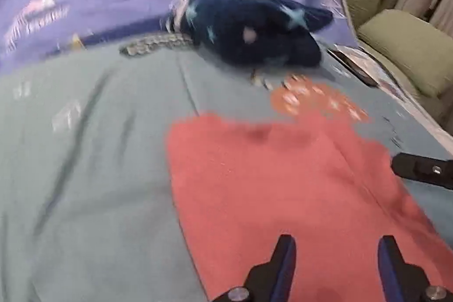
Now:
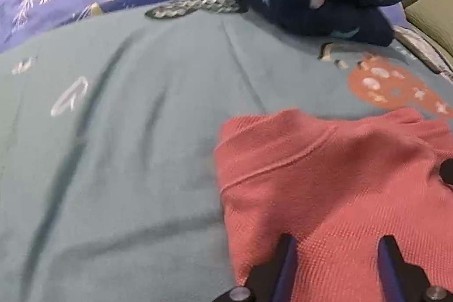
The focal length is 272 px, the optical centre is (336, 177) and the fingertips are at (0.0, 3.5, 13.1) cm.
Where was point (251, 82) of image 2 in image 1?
[197, 109]
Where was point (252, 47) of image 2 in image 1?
[200, 80]
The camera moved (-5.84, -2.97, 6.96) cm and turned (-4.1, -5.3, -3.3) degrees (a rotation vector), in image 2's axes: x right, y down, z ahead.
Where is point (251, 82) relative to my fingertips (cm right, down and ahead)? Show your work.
Match in image 1: (197, 109)
Lens distortion: too large to triangulate
Depth ≈ 20.9 cm
Right of the camera ≈ -7.1 cm
Down from the camera ≈ -8.0 cm
From the fingertips = (right, down, depth) - fingertips = (-7.1, -8.0, 20.9) - (0.0, 3.5, 13.1) = (-7.1, -11.5, 7.8) cm
Between the fingers? no
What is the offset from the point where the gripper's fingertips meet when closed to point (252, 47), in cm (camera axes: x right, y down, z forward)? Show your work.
Match in image 1: (200, 80)
Lens distortion: too large to triangulate
Depth ≈ 24.9 cm
Right of the camera ≈ -8.7 cm
Down from the camera ≈ -13.6 cm
From the fingertips = (right, down, depth) - fingertips = (-8.7, -13.6, 24.9) - (0.0, 3.5, 13.1) = (-8.7, -17.1, 11.8) cm
Between the fingers? no
